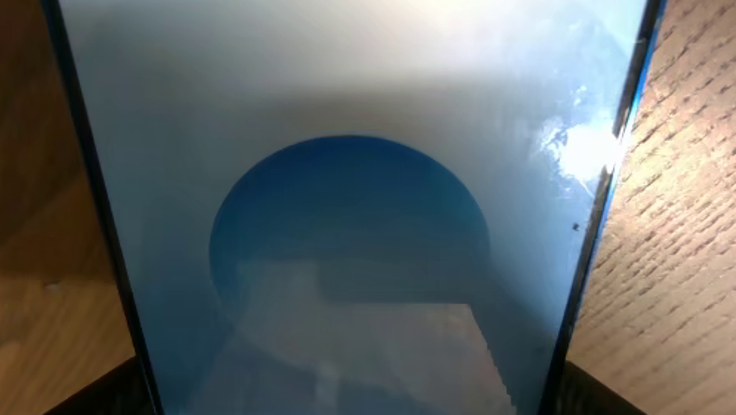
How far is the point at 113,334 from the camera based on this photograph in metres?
0.125

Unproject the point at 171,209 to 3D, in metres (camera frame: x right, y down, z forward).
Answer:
(-0.031, 0.000, 0.075)

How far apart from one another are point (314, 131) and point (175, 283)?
0.035 m

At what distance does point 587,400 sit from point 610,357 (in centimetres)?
6.5

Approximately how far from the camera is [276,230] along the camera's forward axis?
7.7 cm

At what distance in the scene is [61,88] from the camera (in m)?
0.097

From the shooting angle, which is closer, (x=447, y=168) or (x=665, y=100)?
(x=447, y=168)

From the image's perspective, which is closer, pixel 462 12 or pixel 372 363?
pixel 462 12

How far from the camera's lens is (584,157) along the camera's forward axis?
2.96 inches

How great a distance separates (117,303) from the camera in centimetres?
12.0

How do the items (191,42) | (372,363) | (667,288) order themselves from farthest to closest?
(667,288) > (372,363) > (191,42)

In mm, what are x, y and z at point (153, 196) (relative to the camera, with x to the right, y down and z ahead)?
(-33, -2, 74)

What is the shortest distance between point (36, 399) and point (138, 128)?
112 mm

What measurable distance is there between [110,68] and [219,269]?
0.112ft

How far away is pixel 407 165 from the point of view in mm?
74

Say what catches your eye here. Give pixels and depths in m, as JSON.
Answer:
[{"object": "phone", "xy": [351, 202], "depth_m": 0.076}]

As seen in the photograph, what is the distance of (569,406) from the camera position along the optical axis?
3.22 inches

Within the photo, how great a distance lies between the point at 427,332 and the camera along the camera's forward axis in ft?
0.282
